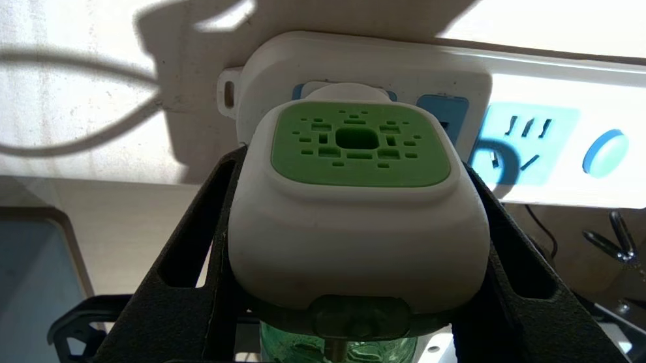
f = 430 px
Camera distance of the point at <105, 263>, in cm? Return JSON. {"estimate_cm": 137.3}
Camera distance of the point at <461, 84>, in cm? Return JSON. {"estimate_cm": 14.0}
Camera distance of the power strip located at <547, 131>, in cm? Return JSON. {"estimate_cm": 15.2}
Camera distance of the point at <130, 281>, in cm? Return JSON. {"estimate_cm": 143.2}
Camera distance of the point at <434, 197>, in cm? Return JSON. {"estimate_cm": 7.9}
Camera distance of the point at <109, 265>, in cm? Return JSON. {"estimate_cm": 137.8}
